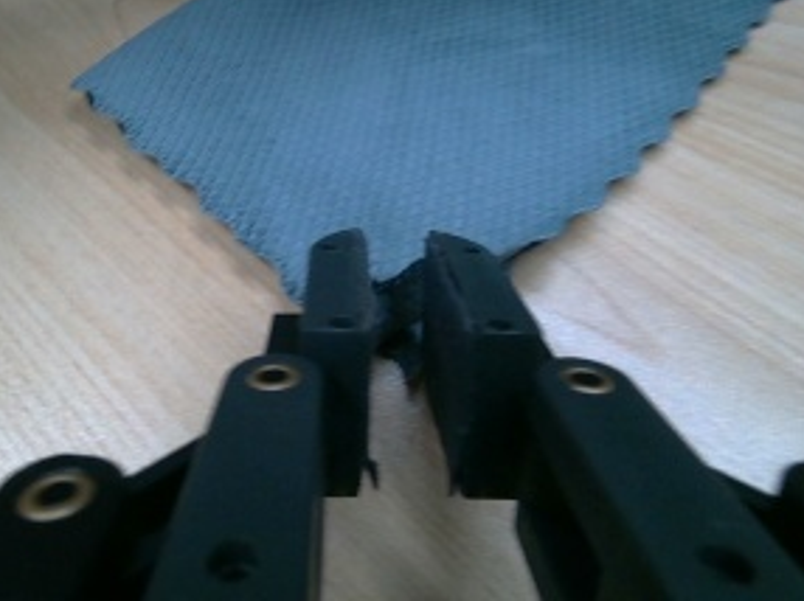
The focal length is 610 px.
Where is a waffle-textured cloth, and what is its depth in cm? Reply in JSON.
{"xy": [417, 80], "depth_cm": 15.0}
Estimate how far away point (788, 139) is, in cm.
13.4
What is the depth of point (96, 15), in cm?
18.3
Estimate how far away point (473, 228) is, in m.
0.113
